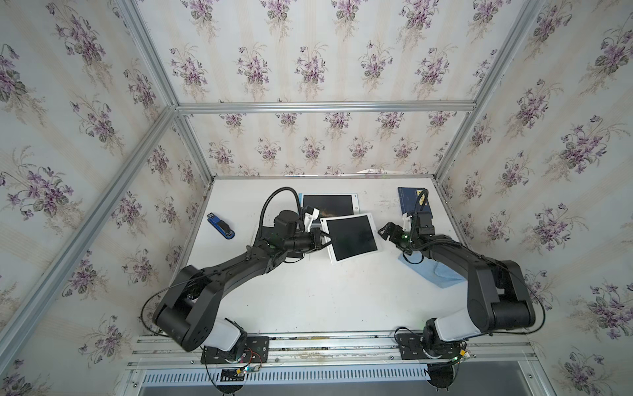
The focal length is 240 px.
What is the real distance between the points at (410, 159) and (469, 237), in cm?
44.9
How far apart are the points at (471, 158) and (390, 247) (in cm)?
52.9
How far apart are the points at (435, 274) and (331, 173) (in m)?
0.67
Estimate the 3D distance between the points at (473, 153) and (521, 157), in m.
0.23
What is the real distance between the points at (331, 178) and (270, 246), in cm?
67.2
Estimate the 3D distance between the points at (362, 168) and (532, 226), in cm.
71.7
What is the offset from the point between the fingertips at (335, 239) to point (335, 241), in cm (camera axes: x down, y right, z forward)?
0.3, -0.1, -0.8
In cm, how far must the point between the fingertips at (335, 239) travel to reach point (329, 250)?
4.4
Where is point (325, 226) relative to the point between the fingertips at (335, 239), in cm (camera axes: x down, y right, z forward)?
-4.2, -3.3, 0.6
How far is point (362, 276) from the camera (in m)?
0.91
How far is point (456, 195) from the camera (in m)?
1.17
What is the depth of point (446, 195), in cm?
123.0
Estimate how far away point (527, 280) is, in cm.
78.1
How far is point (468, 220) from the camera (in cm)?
107.1
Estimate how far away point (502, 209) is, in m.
0.88
